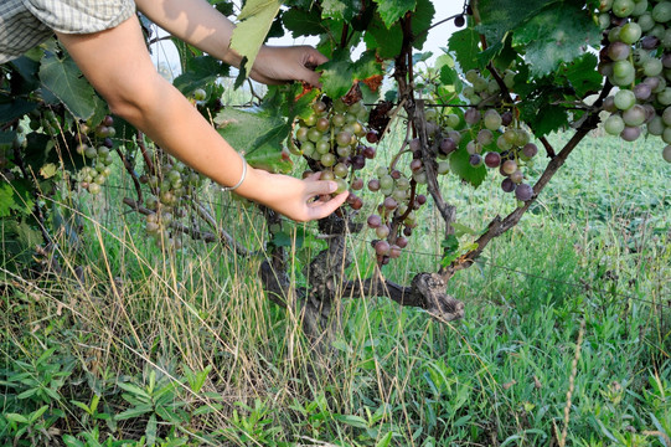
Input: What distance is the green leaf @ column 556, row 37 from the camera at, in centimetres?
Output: 143.5 cm
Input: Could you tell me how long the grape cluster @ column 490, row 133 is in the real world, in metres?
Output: 0.238 m
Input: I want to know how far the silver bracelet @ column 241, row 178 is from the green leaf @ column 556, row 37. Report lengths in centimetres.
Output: 57.1 cm
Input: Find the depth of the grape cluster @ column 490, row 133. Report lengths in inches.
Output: 67.3 in
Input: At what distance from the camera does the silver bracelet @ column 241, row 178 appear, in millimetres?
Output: 1678 mm
